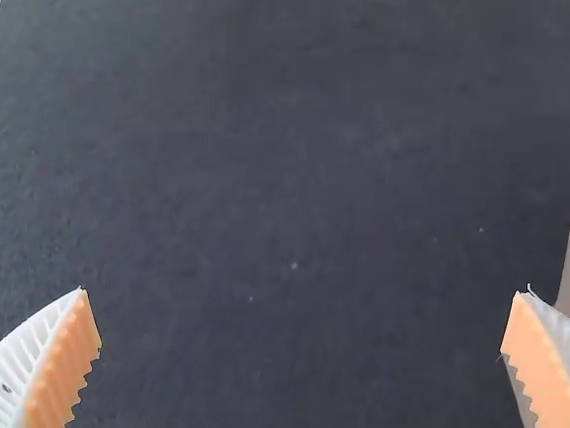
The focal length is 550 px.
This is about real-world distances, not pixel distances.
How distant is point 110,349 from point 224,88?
0.226 m

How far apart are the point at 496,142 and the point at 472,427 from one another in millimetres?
215

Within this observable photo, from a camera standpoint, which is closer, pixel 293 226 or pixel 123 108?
pixel 293 226

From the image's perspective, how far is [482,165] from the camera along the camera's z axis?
1.253 feet

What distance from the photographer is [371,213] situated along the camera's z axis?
0.372 metres

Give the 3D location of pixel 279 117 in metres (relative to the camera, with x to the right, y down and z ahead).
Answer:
(-0.004, -0.074, 0.418)

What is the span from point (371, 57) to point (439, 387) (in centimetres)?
27.2

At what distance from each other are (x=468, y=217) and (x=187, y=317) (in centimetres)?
20.3

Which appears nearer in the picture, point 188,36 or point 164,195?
point 164,195

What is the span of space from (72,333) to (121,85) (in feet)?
1.246

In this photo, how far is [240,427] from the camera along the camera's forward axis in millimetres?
312

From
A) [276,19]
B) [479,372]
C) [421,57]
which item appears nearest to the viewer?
[479,372]

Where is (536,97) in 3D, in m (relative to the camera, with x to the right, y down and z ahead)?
(0.211, -0.099, 0.409)

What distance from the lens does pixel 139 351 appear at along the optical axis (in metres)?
0.340

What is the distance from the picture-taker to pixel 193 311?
1.150 feet

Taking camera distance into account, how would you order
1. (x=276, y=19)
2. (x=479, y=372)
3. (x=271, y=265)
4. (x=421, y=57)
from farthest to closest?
1. (x=276, y=19)
2. (x=421, y=57)
3. (x=271, y=265)
4. (x=479, y=372)

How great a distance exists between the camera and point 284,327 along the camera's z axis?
0.340 m

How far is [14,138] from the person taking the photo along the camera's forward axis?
0.440 metres

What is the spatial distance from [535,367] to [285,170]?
11.86 inches

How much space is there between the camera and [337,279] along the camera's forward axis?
352 millimetres

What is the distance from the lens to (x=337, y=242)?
0.365 metres

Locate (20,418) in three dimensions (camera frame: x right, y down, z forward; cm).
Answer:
(-5.0, 3.8, 8.3)
